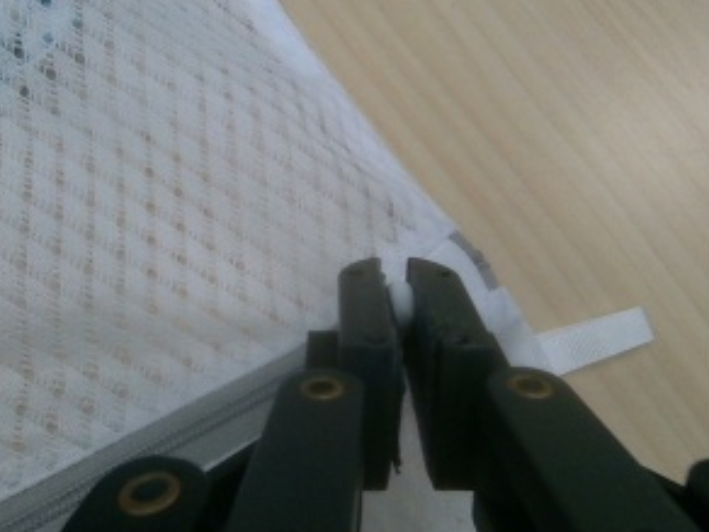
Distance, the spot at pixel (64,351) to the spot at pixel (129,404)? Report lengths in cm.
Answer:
2.9 cm.
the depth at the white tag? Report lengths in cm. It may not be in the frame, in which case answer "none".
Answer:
14.2 cm.
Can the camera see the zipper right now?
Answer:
Yes.
